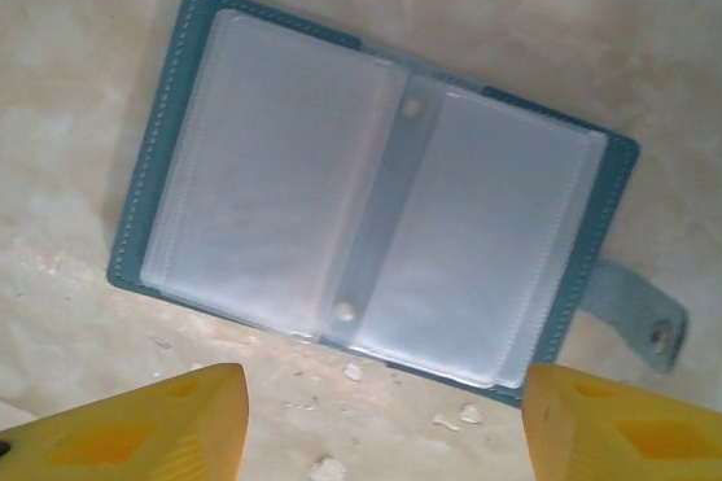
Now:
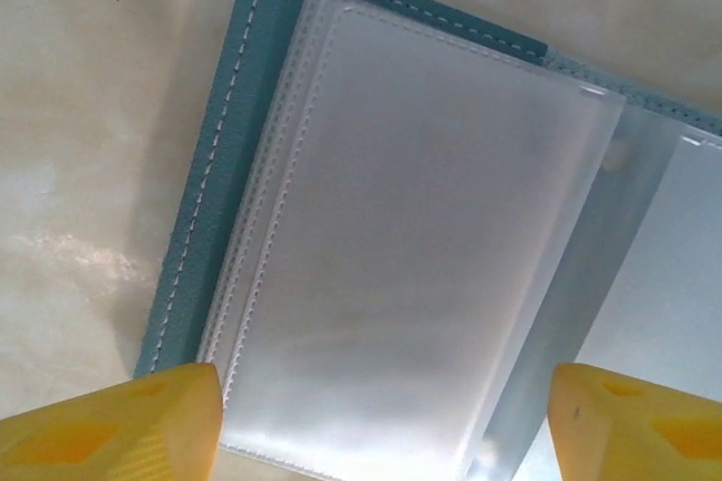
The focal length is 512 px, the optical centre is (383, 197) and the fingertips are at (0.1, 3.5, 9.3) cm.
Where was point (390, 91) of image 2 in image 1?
[265, 66]
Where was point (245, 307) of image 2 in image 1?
[180, 199]
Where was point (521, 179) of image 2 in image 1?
[347, 121]
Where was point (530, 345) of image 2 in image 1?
[362, 231]
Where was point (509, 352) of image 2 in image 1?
[347, 235]
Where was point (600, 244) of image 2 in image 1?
[402, 164]
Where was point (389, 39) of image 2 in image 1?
[263, 36]
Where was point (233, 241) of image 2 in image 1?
[173, 159]
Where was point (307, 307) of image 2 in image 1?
[218, 199]
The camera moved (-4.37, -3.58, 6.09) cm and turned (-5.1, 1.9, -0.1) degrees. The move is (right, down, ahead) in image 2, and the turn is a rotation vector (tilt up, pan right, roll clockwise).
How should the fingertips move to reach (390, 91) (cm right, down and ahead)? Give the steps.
In image 1: (265, 66)
Lens distortion: small
With the camera's turn undone = (265, 66) rotated by (5.1, -1.9, 0.1) degrees = (244, 15)
Disparity in x = 244 − 390 = -146 px
Pixels from centre = 244 − 383 = -139 px
Depth = (focal length × move right − pixels from centre × move ahead) / disparity = (512 × (-4.37) − (-139) × 6.09) / (-146) = (-2237.44 − (-846.51)) / (-146) = -1390.93 / (-146) = 9.5 cm
Right of the camera = (x − centre x) × depth / focal length = (390 − 383) × 9.5 / 512 = 0.1 cm
Down from the camera = (y − centre y) × depth / focal length = (91 − 197) × 9.5 / 512 = -2.0 cm
From the fingertips = (right, down, depth) − fingertips = (0.1, -2.0, 9.5) − (0.1, 3.5, 9.3) = (0.0, -5.5, 0.2) cm
Would the fingertips close on that exact spot? no
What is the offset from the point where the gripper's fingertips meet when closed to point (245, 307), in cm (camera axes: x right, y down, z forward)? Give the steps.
In image 1: (180, 199)
Lens distortion: small
With the camera's turn undone = (180, 199) rotated by (5.1, -1.9, 0.1) degrees = (159, 153)
Disparity in y = 153 − 307 = -154 px
Pixels from centre = 153 − 197 = -44 px
Depth = (focal length × move down − pixels from centre × move ahead) / disparity = (512 × (-3.58) − (-44) × 6.09) / (-154) = (-1832.96 − (-267.96)) / (-154) = -1565 / (-154) = 10.2 cm
Right of the camera = (x − centre x) × depth / focal length = (245 − 383) × 10.2 / 512 = -2.7 cm
Down from the camera = (y − centre y) × depth / focal length = (307 − 197) × 10.2 / 512 = 2.2 cm
From the fingertips = (right, down, depth) − fingertips = (-2.7, 2.2, 10.2) − (0.1, 3.5, 9.3) = (-2.8, -1.3, 0.9) cm
Would the fingertips close on that exact spot? maybe
